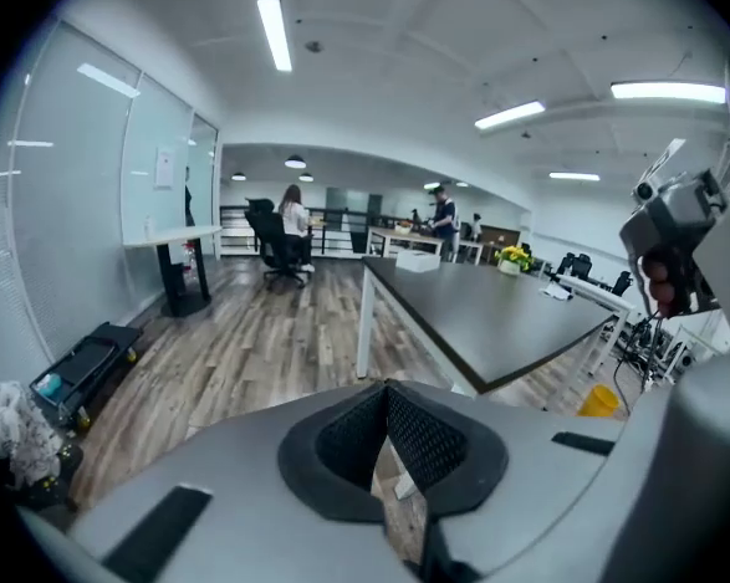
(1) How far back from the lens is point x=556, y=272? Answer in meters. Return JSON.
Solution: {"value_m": 3.688}
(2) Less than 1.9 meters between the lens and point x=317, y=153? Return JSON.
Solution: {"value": false}
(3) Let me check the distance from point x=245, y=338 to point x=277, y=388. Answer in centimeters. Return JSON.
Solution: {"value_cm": 60.3}
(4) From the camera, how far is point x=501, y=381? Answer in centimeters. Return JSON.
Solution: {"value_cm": 23.1}
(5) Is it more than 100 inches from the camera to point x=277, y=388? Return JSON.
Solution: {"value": false}
